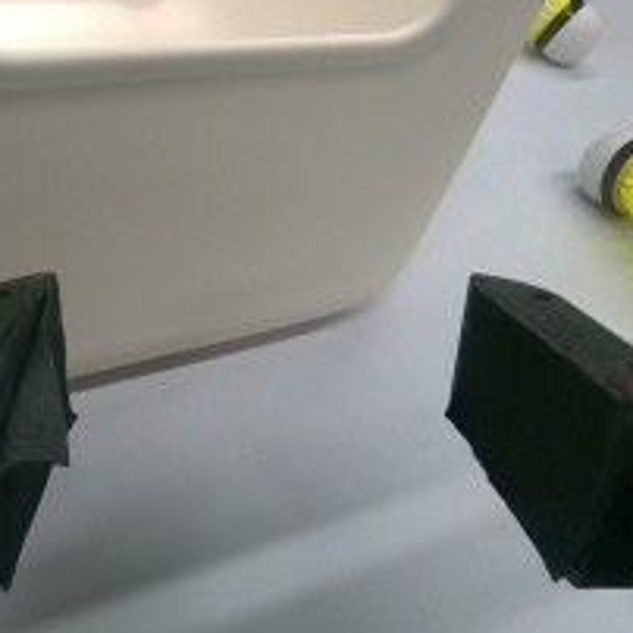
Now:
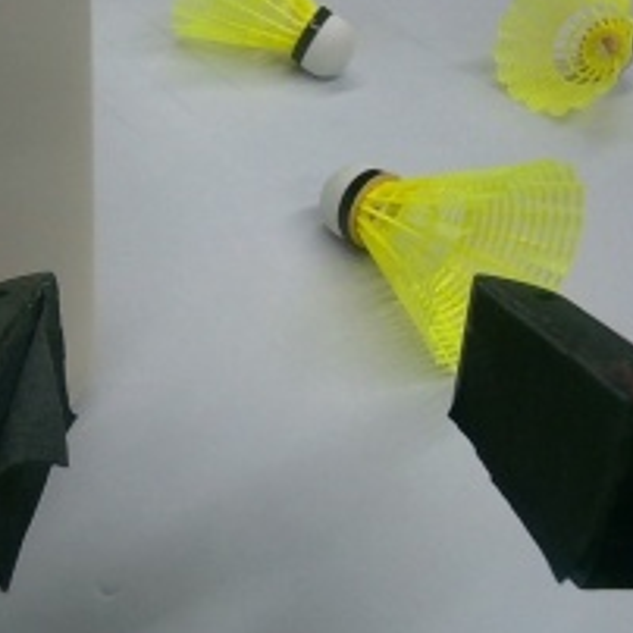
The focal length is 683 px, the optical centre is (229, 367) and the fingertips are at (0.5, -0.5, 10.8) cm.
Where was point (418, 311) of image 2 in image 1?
out of view
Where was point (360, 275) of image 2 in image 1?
[616, 234]
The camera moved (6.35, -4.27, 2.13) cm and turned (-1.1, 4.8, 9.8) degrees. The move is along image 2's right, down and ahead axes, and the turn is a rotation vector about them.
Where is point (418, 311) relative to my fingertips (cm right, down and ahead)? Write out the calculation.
Same point in image 1: out of view, so can't triangulate
Depth by eye ≈ 21.0 cm
Right of the camera = (x − centre x) × depth ÷ focal length = (418 − 229) × 21.0 ÷ 683 = 5.8 cm
Down from the camera = (y − centre y) × depth ÷ focal length = (311 − 367) × 21.0 ÷ 683 = -1.7 cm
From the fingertips = (right, down, depth) − fingertips = (5.8, -1.7, 21.0) − (0.5, -0.5, 10.8) = (5.3, -1.2, 10.2) cm
Is that point where the fingertips would close? no
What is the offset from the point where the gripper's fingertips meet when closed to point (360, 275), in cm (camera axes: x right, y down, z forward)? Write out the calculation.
Same point in image 1: (616, 234)
Lens distortion: small
Without the rotation = (616, 234) rotated by (1.1, -4.8, -9.8) degrees = (518, 169)
Shift in x = 518 − 360 = 158 px
Pixels from centre = 518 − 229 = 289 px
Depth = (focal length × move right − pixels from centre × move ahead) ÷ shift = (683 × 6.35 − 289 × 2.13) ÷ 158 = (4337.05 − 615.57) ÷ 158 = 3721.48 ÷ 158 = 23.6 cm
Right of the camera = (x − centre x) × depth ÷ focal length = (360 − 229) × 23.6 ÷ 683 = 4.5 cm
Down from the camera = (y − centre y) × depth ÷ focal length = (275 − 367) × 23.6 ÷ 683 = -3.2 cm
From the fingertips = (right, down, depth) − fingertips = (4.5, -3.2, 23.6) − (0.5, -0.5, 10.8) = (4.0, -2.7, 12.8) cm
Is that point where the fingertips would close? no
